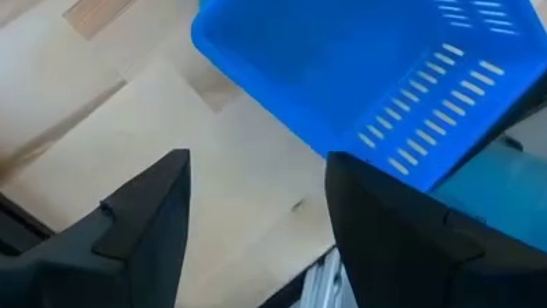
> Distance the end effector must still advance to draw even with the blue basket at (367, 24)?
15 centimeters
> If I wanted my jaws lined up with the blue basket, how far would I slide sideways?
right: 7 centimeters
